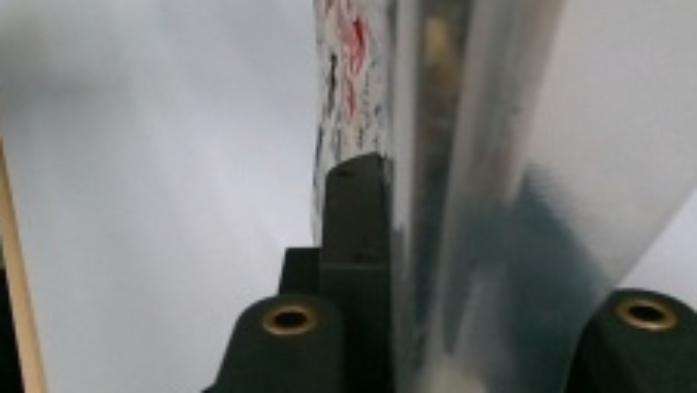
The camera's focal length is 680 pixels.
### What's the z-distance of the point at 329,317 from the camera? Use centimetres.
7.5

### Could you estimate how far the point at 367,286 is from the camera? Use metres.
0.082

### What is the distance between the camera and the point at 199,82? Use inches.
17.2

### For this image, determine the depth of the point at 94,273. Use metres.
0.360

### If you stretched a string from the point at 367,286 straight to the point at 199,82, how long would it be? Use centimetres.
37.8

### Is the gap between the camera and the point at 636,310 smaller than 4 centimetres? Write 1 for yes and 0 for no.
0

